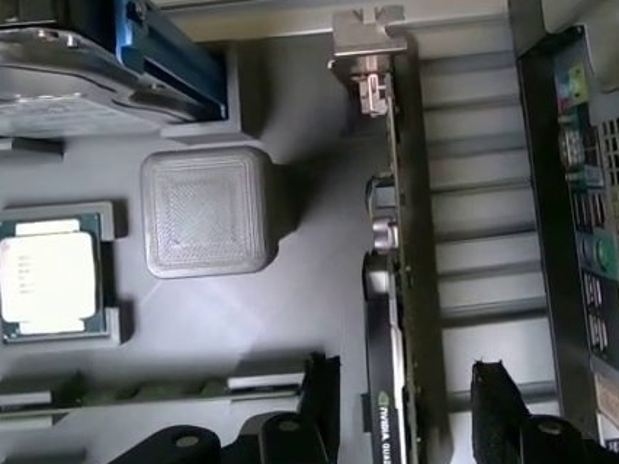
Vertical direction in the photo, the square grey block near (207, 211) to the grey parts tray near (259, 328): down.
the depth move for the square grey block near (207, 211) to reach the processor chip, relative to the camera, is farther
compared to the processor chip, the gpu is more to the right in this shot.
Left/right direction to push the gpu to the square grey block near (207, 211): left.
Relative to the processor chip, the grey parts tray near (259, 328) is on the right in the image.
For the grey drive to get to the gpu, it must be dragged across the image to the right.
In distance from the camera, the grey parts tray near (259, 328) compared with the square grey block near (207, 211) is farther.
